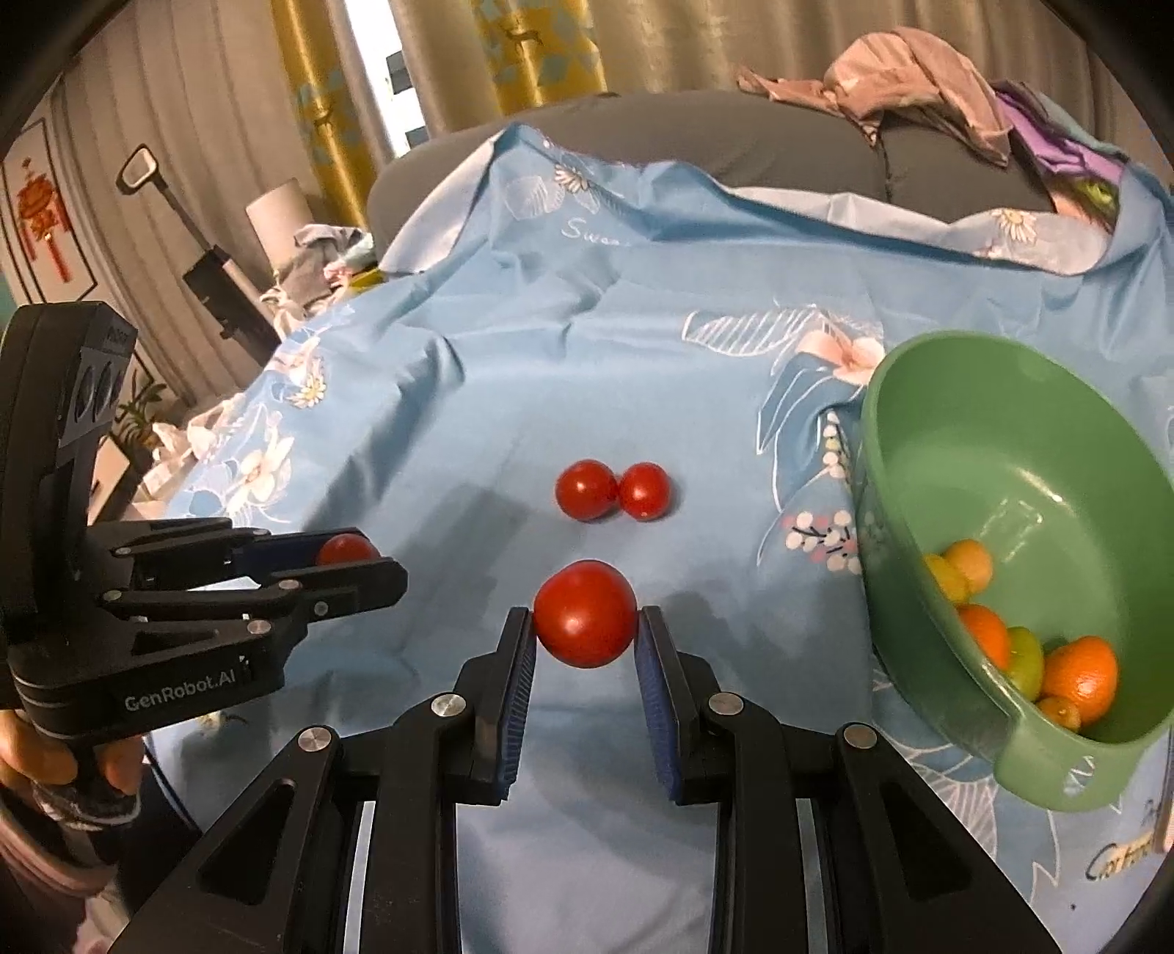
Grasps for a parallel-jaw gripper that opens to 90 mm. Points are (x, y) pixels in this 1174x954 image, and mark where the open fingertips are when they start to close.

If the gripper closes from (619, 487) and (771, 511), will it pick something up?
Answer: No

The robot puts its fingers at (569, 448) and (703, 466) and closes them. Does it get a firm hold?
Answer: No

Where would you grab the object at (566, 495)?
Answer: [[533, 515], [697, 479]]

